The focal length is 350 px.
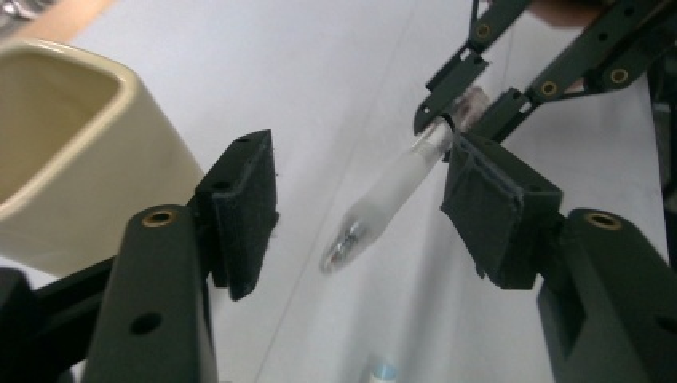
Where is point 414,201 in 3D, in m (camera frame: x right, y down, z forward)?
(0.049, 0.007, 0.226)

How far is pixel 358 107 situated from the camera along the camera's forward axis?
0.884ft

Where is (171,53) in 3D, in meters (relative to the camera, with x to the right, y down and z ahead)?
(-0.151, -0.125, 0.311)

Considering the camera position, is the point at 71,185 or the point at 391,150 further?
the point at 391,150

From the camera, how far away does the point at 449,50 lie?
11.80 inches

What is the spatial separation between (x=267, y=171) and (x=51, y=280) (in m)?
0.19

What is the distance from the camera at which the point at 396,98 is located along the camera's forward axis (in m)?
0.27

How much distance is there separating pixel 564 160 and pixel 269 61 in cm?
24.3

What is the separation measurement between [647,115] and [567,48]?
191 millimetres

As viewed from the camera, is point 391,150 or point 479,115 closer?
point 479,115

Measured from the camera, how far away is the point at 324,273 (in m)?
0.20

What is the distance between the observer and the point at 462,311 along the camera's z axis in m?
0.19

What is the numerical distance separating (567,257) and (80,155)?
149 mm

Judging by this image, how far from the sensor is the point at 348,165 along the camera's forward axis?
0.795 ft

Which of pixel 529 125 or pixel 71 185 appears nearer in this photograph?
pixel 71 185

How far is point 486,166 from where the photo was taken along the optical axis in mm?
92

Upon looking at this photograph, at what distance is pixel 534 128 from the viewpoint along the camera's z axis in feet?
0.83
